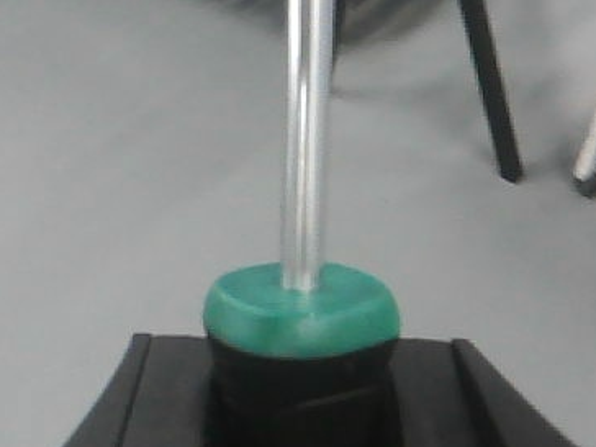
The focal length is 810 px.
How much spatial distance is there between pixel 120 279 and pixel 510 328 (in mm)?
763

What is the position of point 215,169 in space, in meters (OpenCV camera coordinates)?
(-0.190, -0.124, 1.855)

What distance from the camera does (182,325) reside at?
1.551 meters

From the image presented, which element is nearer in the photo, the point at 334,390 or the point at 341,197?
the point at 334,390

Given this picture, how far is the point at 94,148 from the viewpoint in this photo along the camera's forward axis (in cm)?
194.6

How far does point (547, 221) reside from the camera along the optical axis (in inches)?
65.13

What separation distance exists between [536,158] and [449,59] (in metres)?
0.419

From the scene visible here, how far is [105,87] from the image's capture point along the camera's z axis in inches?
83.25

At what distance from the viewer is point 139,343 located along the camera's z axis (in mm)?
109

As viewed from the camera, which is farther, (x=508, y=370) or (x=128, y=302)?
(x=128, y=302)

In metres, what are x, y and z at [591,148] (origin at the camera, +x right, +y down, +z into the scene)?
(0.585, -0.151, 1.613)

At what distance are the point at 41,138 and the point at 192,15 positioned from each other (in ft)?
2.021

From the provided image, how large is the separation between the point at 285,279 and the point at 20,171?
1.911m

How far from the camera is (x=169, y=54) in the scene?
220.1 cm

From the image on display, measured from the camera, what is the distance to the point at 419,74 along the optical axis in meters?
2.035

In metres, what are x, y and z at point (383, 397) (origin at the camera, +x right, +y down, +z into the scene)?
(0.011, 0.022, 0.102)

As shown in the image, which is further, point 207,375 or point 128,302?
point 128,302

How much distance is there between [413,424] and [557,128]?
1.863 meters

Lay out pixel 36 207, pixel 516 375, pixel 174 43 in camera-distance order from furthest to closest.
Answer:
pixel 174 43, pixel 36 207, pixel 516 375

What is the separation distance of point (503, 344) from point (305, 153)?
1418 millimetres

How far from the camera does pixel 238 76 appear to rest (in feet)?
6.916

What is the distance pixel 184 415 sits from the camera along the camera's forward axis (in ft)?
0.312

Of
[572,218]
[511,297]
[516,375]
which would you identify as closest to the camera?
[516,375]
